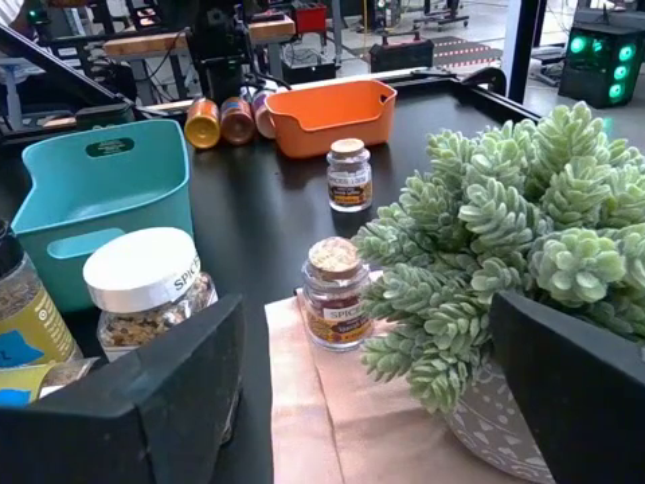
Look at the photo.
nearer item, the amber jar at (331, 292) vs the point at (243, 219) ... The amber jar at (331, 292).
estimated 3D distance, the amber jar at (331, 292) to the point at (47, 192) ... 337 mm.
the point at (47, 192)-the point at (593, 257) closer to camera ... The point at (593, 257).
